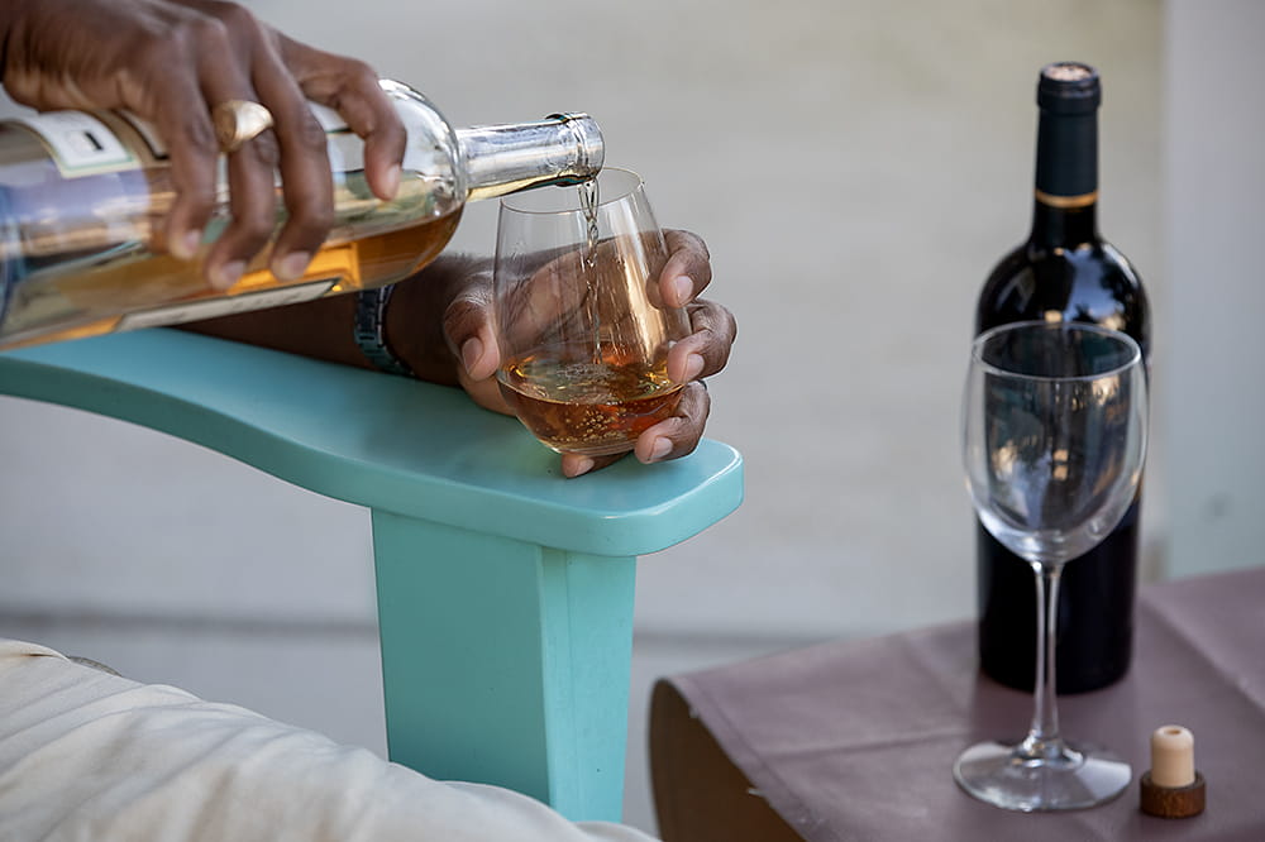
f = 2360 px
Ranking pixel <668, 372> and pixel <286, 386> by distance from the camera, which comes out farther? Pixel <286, 386>.
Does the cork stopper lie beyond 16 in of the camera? Yes.
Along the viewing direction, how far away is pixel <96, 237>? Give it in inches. 33.5 in.
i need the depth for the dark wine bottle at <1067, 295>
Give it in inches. 43.4 in.
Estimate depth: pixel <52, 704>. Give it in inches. 39.0 in.
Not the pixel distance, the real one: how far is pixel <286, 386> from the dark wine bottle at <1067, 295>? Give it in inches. 14.5 in.
